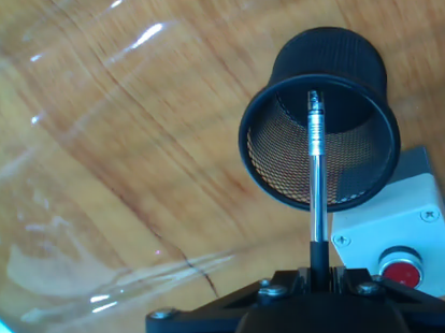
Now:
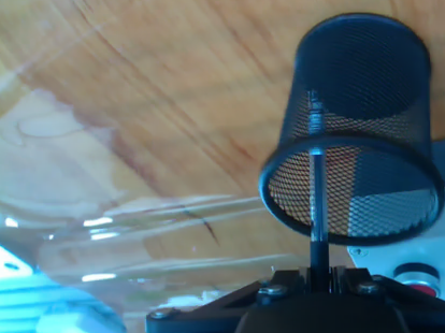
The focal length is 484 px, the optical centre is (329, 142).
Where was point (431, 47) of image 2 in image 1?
[384, 56]
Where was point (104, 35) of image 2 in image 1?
[116, 78]
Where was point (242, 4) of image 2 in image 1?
[226, 35]
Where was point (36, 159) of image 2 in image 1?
[51, 217]
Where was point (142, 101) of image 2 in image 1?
[147, 140]
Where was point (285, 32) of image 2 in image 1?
[263, 56]
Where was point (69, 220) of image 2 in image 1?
[77, 289]
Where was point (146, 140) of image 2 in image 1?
[150, 182]
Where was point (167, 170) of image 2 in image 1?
[169, 214]
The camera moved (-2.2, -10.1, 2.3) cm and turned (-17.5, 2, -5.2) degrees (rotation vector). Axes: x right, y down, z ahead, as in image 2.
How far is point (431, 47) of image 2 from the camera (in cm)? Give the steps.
In image 1: (384, 56)
Lens distortion: small
Corrected for the turn = (384, 56) rotated by (17.5, -2, 5.2) degrees = (387, -104)
Disparity in y = -104 - 47 = -151 px
Pixels from centre = -104 - 142 = -246 px
Depth = (focal length × move down - pixels from centre × move ahead) / disparity = (484 × (-10.1) - (-246) × 2.3) / (-151) = (-4888.4 - (-565.8)) / (-151) = -4322.6 / (-151) = 28.6 cm
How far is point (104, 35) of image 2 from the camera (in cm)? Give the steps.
In image 1: (116, 78)
Lens distortion: small
Corrected for the turn = (116, 78) rotated by (17.5, -2, 5.2) degrees = (87, -110)
Disparity in y = -110 - 35 = -145 px
Pixels from centre = -110 - 142 = -252 px
Depth = (focal length × move down - pixels from centre × move ahead) / disparity = (484 × (-10.1) - (-252) × 2.3) / (-145) = (-4888.4 - (-579.6)) / (-145) = -4308.8 / (-145) = 29.7 cm
